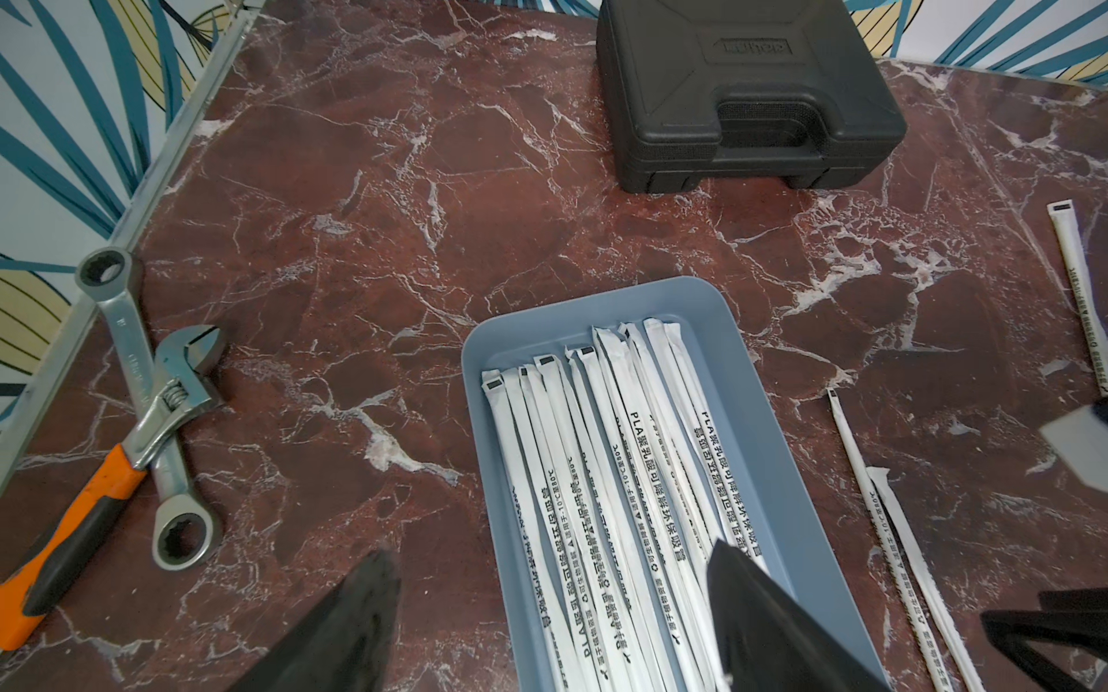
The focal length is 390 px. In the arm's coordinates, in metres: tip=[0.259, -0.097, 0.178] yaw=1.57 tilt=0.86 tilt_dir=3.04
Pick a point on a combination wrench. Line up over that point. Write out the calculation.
Combination wrench: at (128, 360)
Going straight down, the gripper lands at: (523, 533)
Gap right in the image: about -0.271 m
Gap up in the image: about 0.101 m
Image right, in the arm's axes = (cos(yaw), sin(yaw)) = (cos(1.57), sin(1.57)) = (0.001, 1.000)
Image up, in the arm's axes = (-sin(yaw), cos(yaw)) = (-1.000, 0.001)
Move = gap right * image right + gap up * image up = -0.271 * (0.001, 1.000) + 0.101 * (-1.000, 0.001) = (-0.101, -0.271) m
New position = tip + move = (0.259, -0.097) + (-0.101, -0.271) = (0.158, -0.368) m
Distance to move = sqrt((-0.101)^2 + (-0.271)^2) = 0.289 m
Lined up to begin with (within 0.02 m)? 0.289 >= 0.02, so no
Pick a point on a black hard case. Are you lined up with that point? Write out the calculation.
Black hard case: at (750, 89)
Going straight down, the gripper lands at: (523, 533)
Gap right in the image: about 0.172 m
Gap up in the image: about 0.308 m
Image right, in the arm's axes = (cos(yaw), sin(yaw)) = (cos(1.57), sin(1.57)) = (0.001, 1.000)
Image up, in the arm's axes = (-sin(yaw), cos(yaw)) = (-1.000, 0.001)
Move = gap right * image right + gap up * image up = 0.172 * (0.001, 1.000) + 0.308 * (-1.000, 0.001) = (-0.308, 0.172) m
New position = tip + move = (0.259, -0.097) + (-0.308, 0.172) = (-0.049, 0.075) m
Distance to move = sqrt((-0.308)^2 + 0.172^2) = 0.353 m
Lined up (within 0.02 m)? 0.353 >= 0.02, so no
